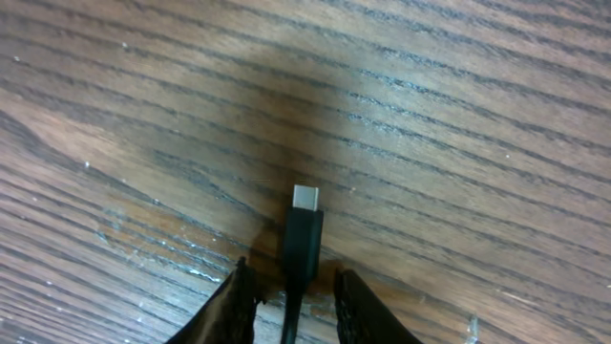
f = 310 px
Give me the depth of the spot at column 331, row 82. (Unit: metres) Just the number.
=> 0.095
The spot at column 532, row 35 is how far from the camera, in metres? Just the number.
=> 0.093
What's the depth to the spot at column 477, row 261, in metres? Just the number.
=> 0.102
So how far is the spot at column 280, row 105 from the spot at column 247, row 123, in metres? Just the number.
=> 0.011
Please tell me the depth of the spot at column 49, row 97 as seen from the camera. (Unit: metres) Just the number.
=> 0.095
